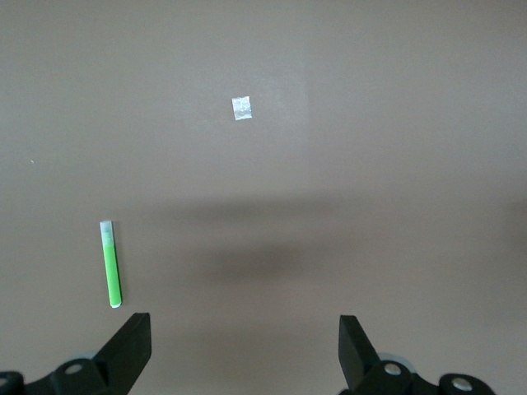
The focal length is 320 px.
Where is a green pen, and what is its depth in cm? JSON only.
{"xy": [107, 230], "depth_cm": 46.2}
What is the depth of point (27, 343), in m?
0.491
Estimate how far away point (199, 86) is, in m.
0.433
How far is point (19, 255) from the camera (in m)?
0.467
